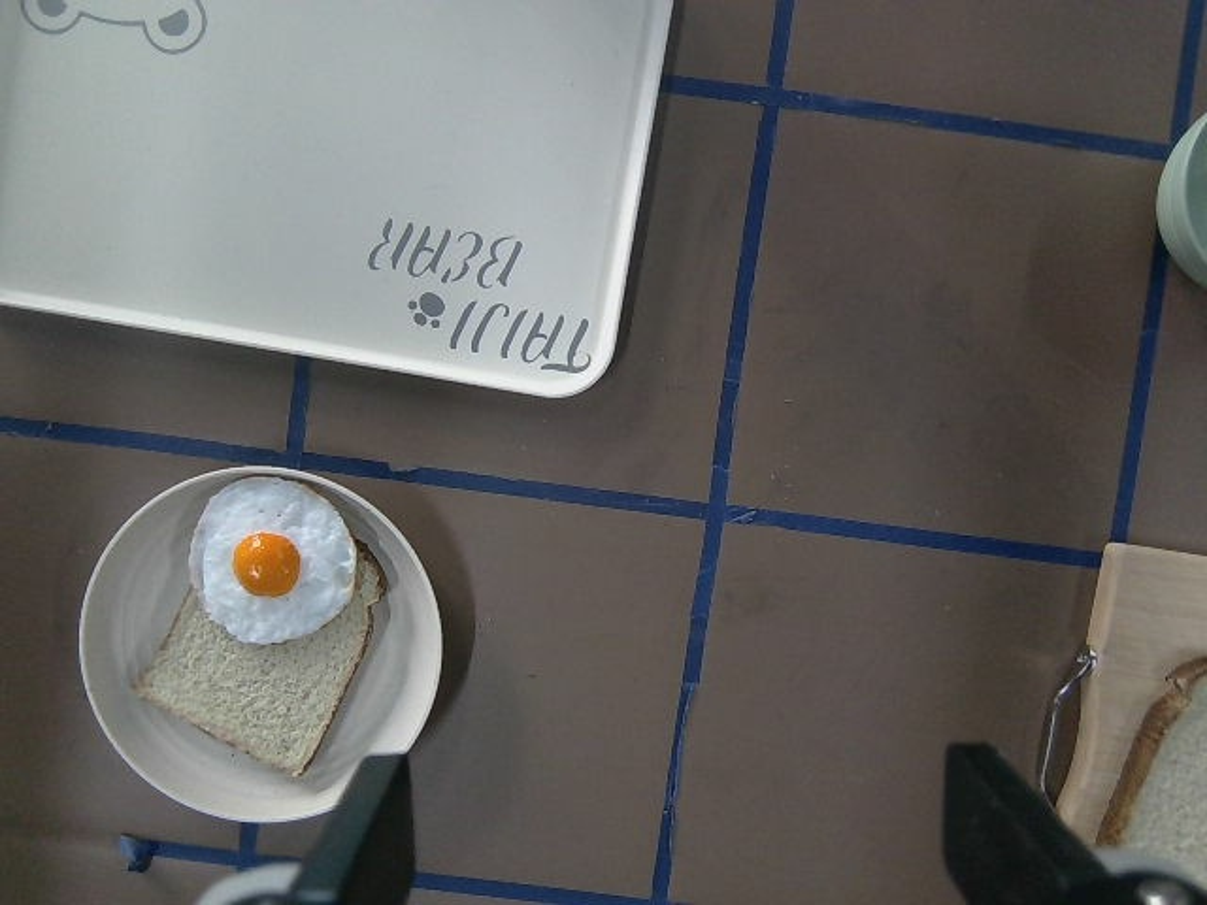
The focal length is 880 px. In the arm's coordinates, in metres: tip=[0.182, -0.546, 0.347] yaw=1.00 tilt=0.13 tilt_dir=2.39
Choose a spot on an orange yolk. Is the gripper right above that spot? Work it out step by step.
Orange yolk: at (266, 557)
Spot straight below the gripper: (618, 561)
Gap right in the picture: about -0.187 m
Gap up in the picture: about 0.012 m
Picture right, in the arm's axes = (cos(yaw), sin(yaw)) = (cos(1.00), sin(1.00)) = (0.540, 0.841)
Picture up, in the arm's axes = (-sin(yaw), cos(yaw)) = (-0.841, 0.540)
Move = gap right * picture right + gap up * picture up = -0.187 * (0.540, 0.841) + 0.012 * (-0.841, 0.540) = (-0.111, -0.151) m
Goal = tip + move = (0.182, -0.546) + (-0.111, -0.151) = (0.071, -0.697) m
Distance to move = sqrt((-0.111)^2 + (-0.151)^2) = 0.187 m
Lined up (within 0.02 m)? 0.187 >= 0.02, so no
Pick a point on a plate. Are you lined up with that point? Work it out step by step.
Plate: at (140, 575)
Spot straight below the gripper: (618, 561)
Gap right in the picture: about -0.268 m
Gap up in the picture: about 0.000 m
Picture right, in the arm's axes = (cos(yaw), sin(yaw)) = (cos(1.00), sin(1.00)) = (0.540, 0.841)
Picture up, in the arm's axes = (-sin(yaw), cos(yaw)) = (-0.841, 0.540)
Move = gap right * picture right + gap up * picture up = -0.268 * (0.540, 0.841) + 0.000 * (-0.841, 0.540) = (-0.145, -0.225) m
Goal = tip + move = (0.182, -0.546) + (-0.145, -0.225) = (0.037, -0.771) m
Distance to move = sqrt((-0.145)^2 + (-0.225)^2) = 0.268 m
Lined up (within 0.02 m)? 0.268 >= 0.02, so no
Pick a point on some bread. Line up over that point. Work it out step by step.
Bread: at (266, 698)
Spot straight below the gripper: (618, 561)
Gap right in the picture: about -0.197 m
Gap up in the picture: about -0.069 m
Picture right, in the arm's axes = (cos(yaw), sin(yaw)) = (cos(1.00), sin(1.00)) = (0.540, 0.841)
Picture up, in the arm's axes = (-sin(yaw), cos(yaw)) = (-0.841, 0.540)
Move = gap right * picture right + gap up * picture up = -0.197 * (0.540, 0.841) + (-0.069) * (-0.841, 0.540) = (-0.048, -0.203) m
Goal = tip + move = (0.182, -0.546) + (-0.048, -0.203) = (0.134, -0.749) m
Distance to move = sqrt((-0.048)^2 + (-0.203)^2) = 0.209 m
Lined up before the move (within 0.02 m)? 0.209 >= 0.02, so no
